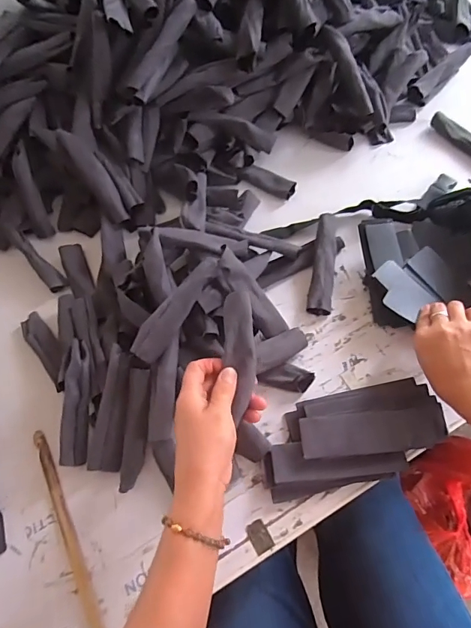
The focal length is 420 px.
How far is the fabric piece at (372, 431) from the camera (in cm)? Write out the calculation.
Edge pixels: (301, 443), (444, 420)
True span ~ 16.7 cm
Apparent span = sqrt((444 - 301)**2 + (443 - 420)**2) = 145 px
Depth = focal length * true span / apparent span = 420 * 16.7 / 145 = 48.4 cm
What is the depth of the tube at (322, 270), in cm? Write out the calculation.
Edge pixels: (329, 213), (318, 315)
True span ~ 14.8 cm
Apparent span = sqrt((329 - 318)**2 + (315 - 213)**2) = 103 px
Depth = focal length * true span / apparent span = 420 * 14.8 / 103 = 60.3 cm
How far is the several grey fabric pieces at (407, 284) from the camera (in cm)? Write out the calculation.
Edge pixels: (384, 305), (445, 264)
True span ~ 10.0 cm
Apparent span = sqrt((445 - 384)**2 + (305 - 264)**2) = 73 px
Depth = focal length * true span / apparent span = 420 * 10.0 / 73 = 57.5 cm
